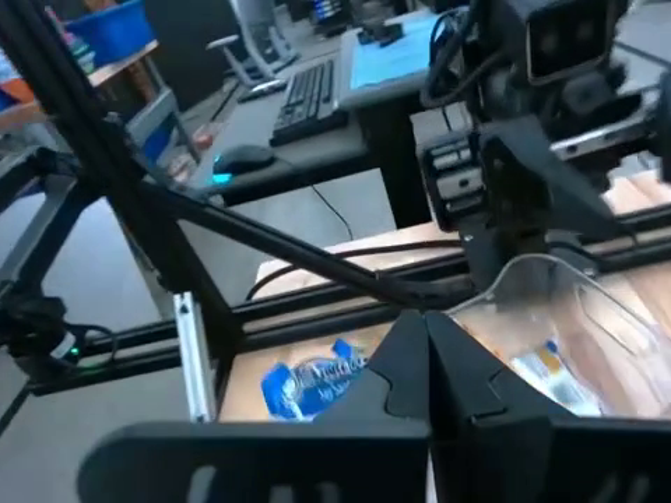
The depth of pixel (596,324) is 44 cm.
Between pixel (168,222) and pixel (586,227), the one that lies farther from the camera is pixel (168,222).
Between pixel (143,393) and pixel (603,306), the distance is 57 cm.
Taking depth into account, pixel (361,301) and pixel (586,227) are 40 cm apart.
